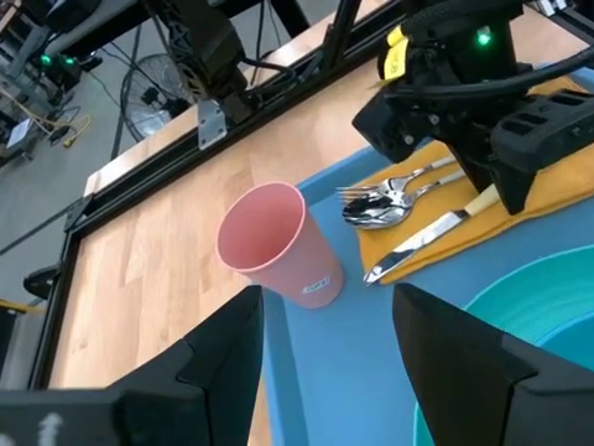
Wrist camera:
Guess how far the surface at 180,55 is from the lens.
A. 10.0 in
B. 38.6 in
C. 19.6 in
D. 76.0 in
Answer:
C.
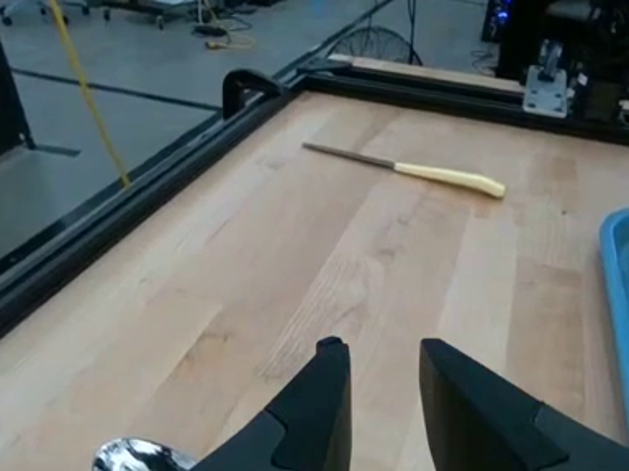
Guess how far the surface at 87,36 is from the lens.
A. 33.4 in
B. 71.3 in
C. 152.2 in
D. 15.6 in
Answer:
C.
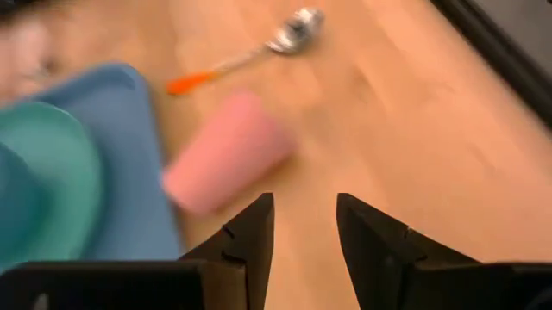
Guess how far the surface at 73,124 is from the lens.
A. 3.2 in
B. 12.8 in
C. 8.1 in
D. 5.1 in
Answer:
B.
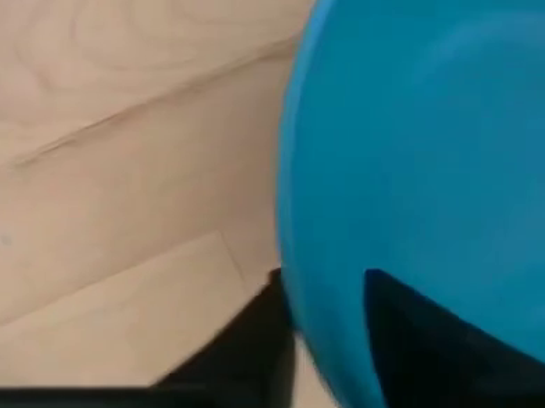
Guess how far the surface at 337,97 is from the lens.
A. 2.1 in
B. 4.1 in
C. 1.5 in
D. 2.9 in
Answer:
B.
